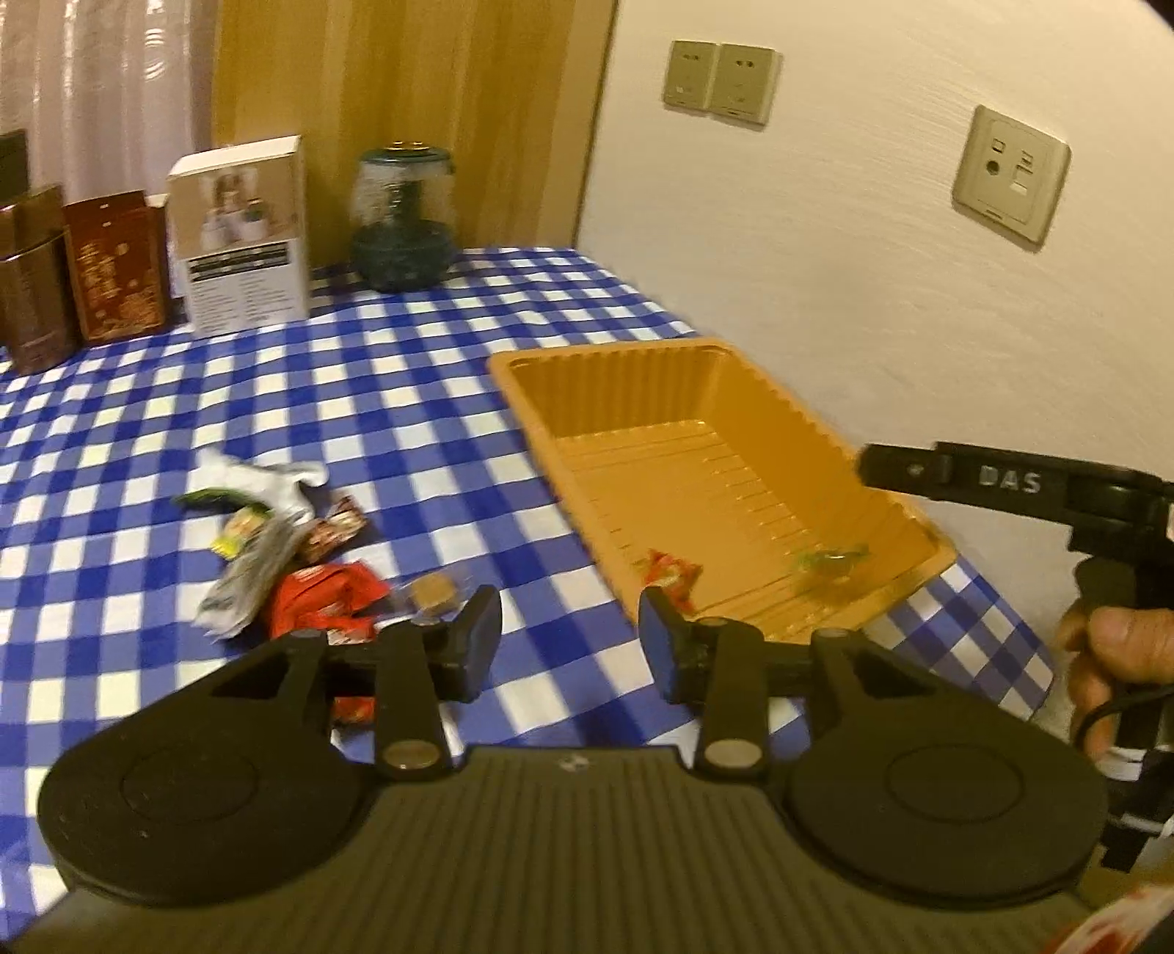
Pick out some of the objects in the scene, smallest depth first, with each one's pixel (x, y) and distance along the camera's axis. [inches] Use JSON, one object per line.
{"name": "red candy wrapper", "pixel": [328, 597], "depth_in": 9.9}
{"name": "brown candy wrapper", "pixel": [436, 594], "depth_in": 11.0}
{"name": "brown candy wrapper", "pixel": [344, 520], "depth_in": 11.8}
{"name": "red candy wrapper", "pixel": [677, 577], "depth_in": 12.0}
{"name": "white box", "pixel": [236, 216], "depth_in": 16.4}
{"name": "orange plastic tray", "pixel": [685, 449], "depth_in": 16.9}
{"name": "beige wall socket", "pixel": [745, 79], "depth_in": 17.3}
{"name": "beige wall socket", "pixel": [690, 71], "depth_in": 19.6}
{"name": "green glass jar", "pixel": [403, 238], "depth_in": 21.6}

